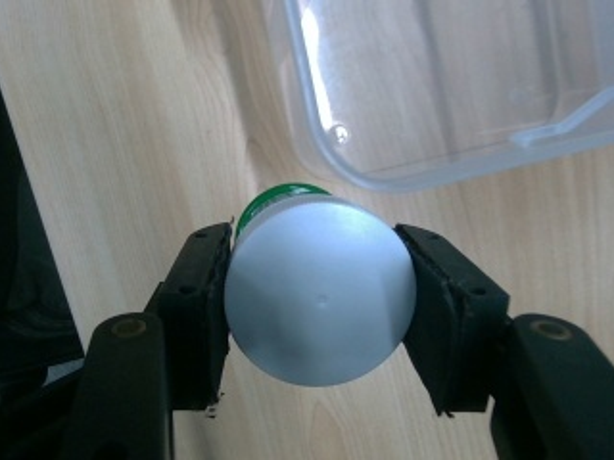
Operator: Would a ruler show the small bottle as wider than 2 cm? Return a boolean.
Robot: True
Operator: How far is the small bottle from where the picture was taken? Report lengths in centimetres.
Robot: 8.2 cm
